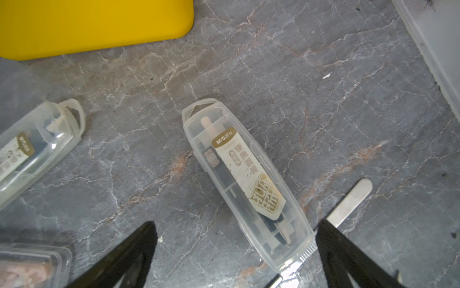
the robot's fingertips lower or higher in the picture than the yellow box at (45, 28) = lower
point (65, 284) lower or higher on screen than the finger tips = lower
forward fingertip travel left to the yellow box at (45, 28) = 8.8 centimetres
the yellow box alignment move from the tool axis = 15.1 centimetres to the left, then 10.4 centimetres up
